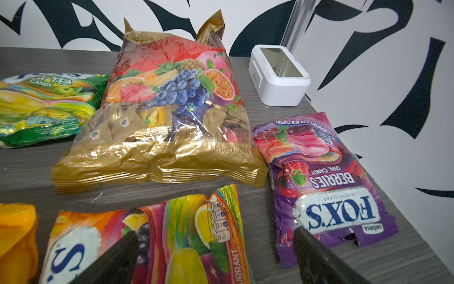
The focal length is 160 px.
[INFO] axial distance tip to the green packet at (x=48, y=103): 122 millimetres
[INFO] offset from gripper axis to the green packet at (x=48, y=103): left 202 millimetres / up 44 millimetres
